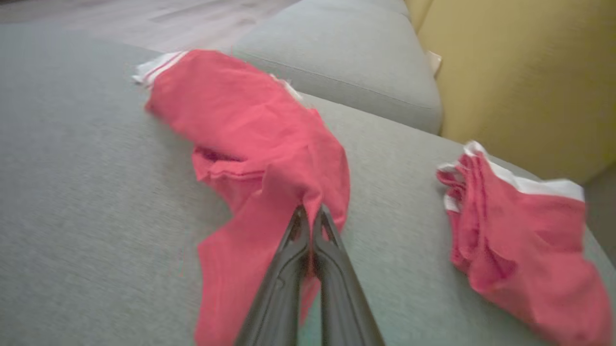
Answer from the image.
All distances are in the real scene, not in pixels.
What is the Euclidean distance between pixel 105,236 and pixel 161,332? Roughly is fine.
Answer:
approximately 0.08 m
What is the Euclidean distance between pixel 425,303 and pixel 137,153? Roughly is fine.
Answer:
approximately 0.27 m
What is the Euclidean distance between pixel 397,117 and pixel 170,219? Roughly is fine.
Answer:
approximately 0.51 m
